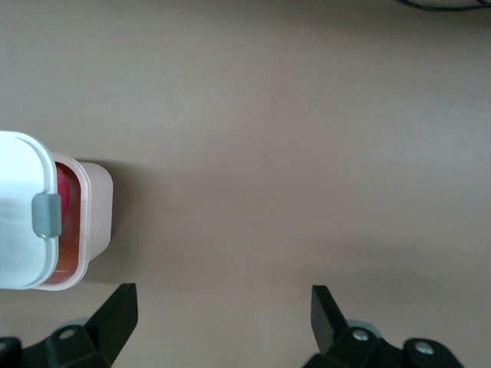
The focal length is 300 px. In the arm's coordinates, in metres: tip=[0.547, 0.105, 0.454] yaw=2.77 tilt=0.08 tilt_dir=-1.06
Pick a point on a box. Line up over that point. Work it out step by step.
Box: pixel (88, 222)
Going straight down, the gripper lands at: (253, 199)
Offset right in the image ≈ -0.272 m
Offset up in the image ≈ -0.021 m
Image right, in the arm's axes = (cos(yaw), sin(yaw)) = (cos(2.77), sin(2.77)) = (-0.932, 0.363)
Image up, in the arm's axes = (-sin(yaw), cos(yaw)) = (-0.363, -0.932)
Move = offset right × image right + offset up × image up = -0.272 × (-0.932, 0.363) + (-0.021) × (-0.363, -0.932) = (0.261, -0.079) m
New position = tip + move = (0.547, 0.105) + (0.261, -0.079) = (0.808, 0.026) m
Length of the move = √(0.261² + (-0.079)²) = 0.273 m
Lined up already (within 0.02 m)? 0.273 ≥ 0.02, so no
